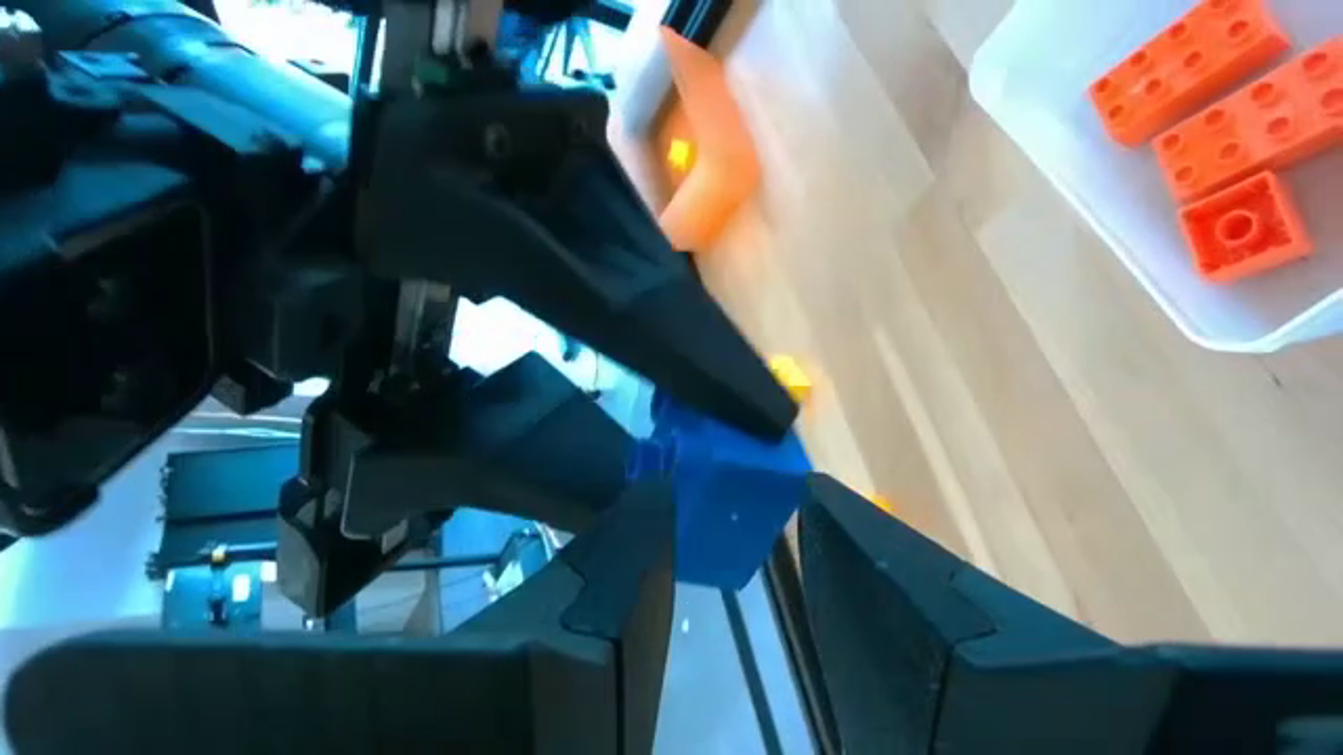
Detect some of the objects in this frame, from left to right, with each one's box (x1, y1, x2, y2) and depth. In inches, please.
orange plastic container: [659, 27, 762, 254]; 23.0 in
yellow toy block: [768, 354, 812, 405]; 20.8 in
white plastic tray: [969, 0, 1343, 352]; 13.2 in
orange toy brick: [1089, 0, 1291, 147]; 10.8 in
orange toy brick: [1156, 38, 1343, 201]; 10.0 in
orange toy brick: [1181, 172, 1312, 283]; 10.3 in

